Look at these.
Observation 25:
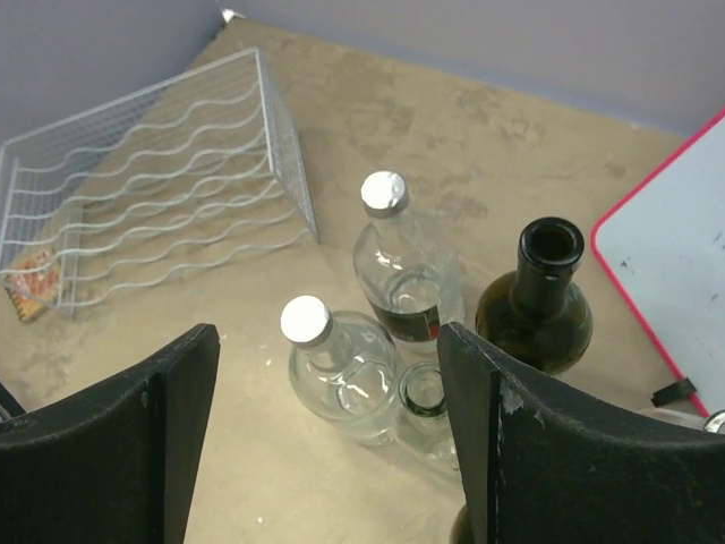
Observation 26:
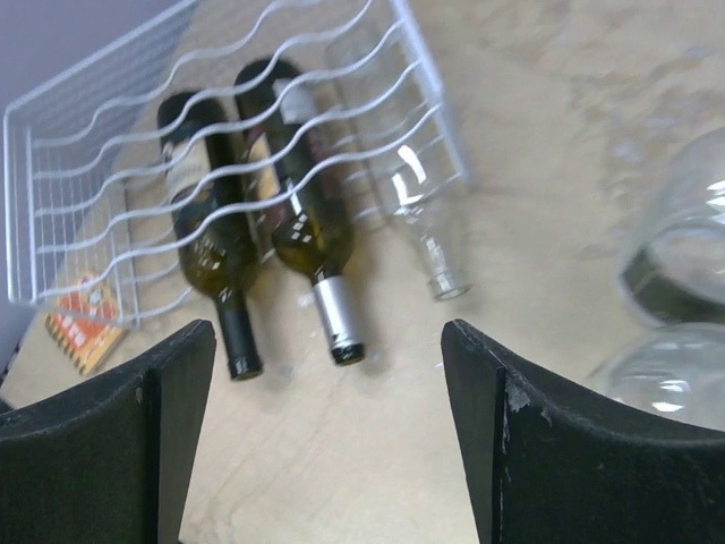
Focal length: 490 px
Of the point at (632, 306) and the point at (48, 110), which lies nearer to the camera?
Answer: The point at (632, 306)
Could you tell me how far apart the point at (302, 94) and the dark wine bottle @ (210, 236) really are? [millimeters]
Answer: 154 mm
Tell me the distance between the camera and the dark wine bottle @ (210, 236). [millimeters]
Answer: 426 mm
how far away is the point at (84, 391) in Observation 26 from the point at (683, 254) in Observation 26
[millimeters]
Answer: 281 mm
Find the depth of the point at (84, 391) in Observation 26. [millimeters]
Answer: 89 mm
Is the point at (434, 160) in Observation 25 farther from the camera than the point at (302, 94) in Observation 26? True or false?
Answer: True
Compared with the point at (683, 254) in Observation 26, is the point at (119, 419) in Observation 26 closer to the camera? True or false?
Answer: True
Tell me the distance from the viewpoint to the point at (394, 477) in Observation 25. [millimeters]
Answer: 481 mm
